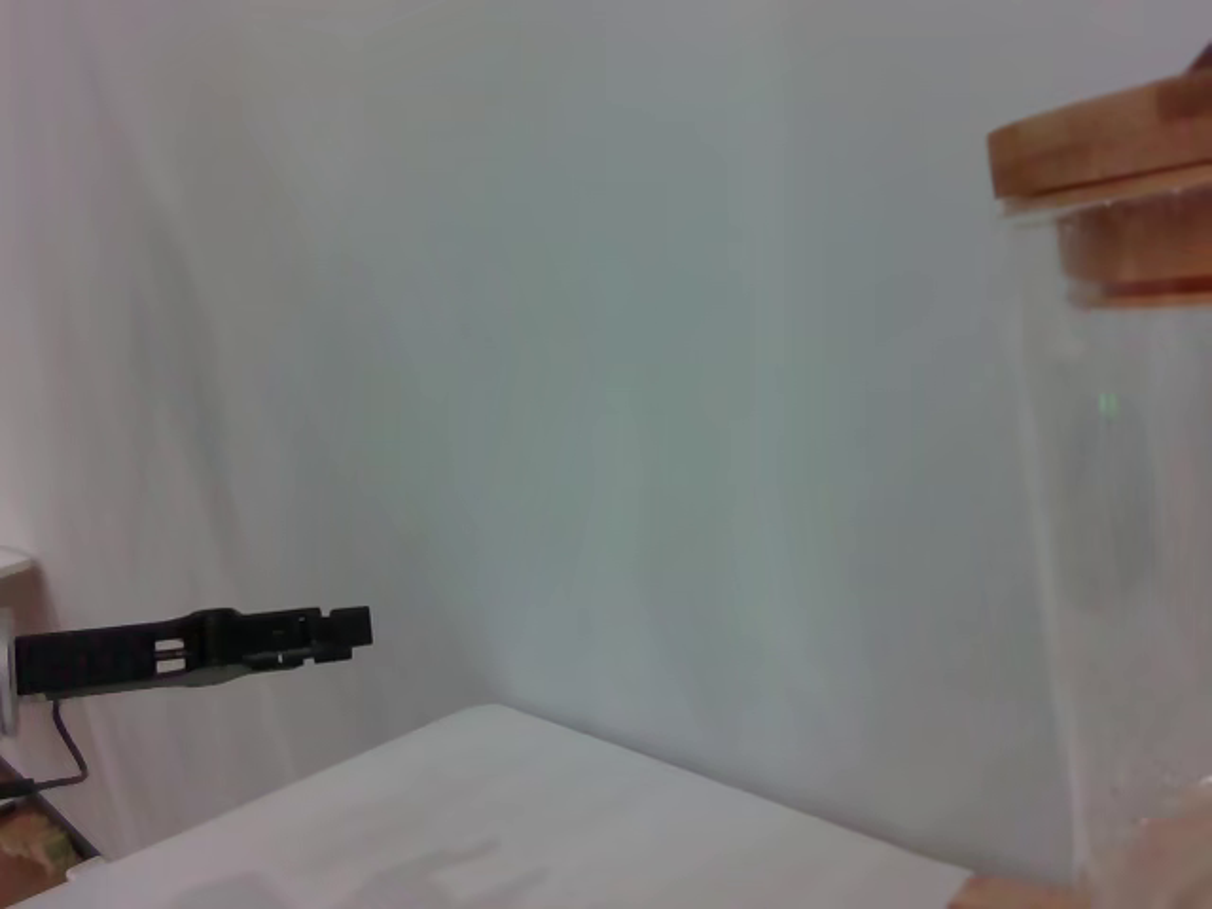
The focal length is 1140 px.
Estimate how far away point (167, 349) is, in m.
1.13
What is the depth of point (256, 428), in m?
1.03
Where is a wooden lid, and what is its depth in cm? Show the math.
Pixel: (1142, 131)
Opposite edges: (1095, 99), (1126, 178)
Apparent span = √((1126 - 1095)² + (178 - 99)²) = 85 px
True span ≈ 1.4 cm
Depth = focal length × true span / apparent span = 1140 × 1.4 / 85 = 18.8 cm
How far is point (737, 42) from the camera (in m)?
0.56
